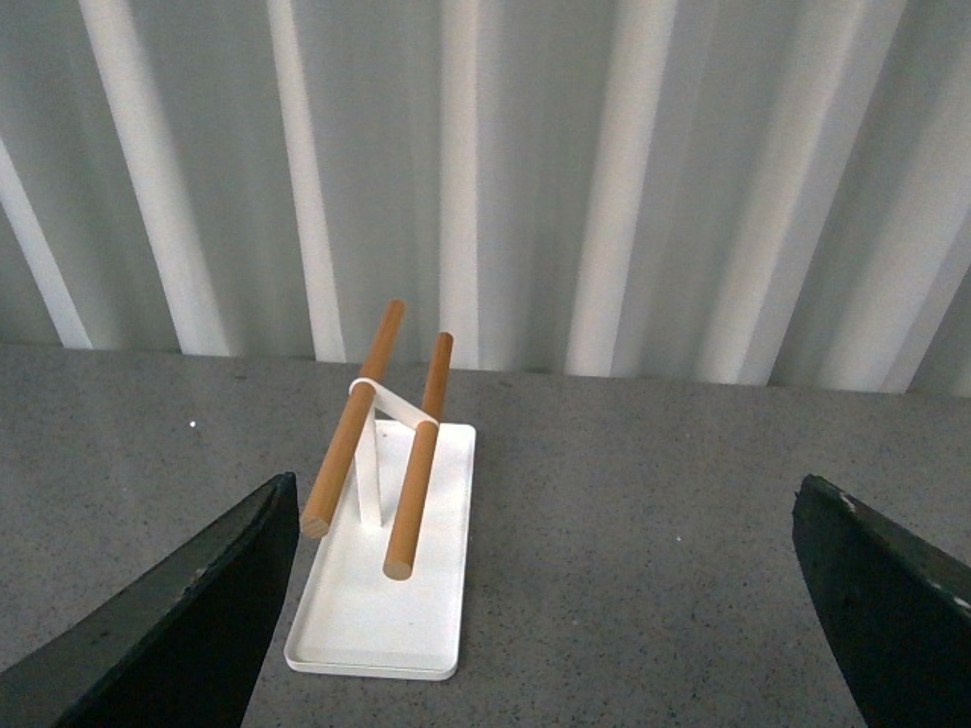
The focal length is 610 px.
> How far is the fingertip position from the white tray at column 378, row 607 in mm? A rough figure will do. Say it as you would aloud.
three hundred forty-eight millimetres
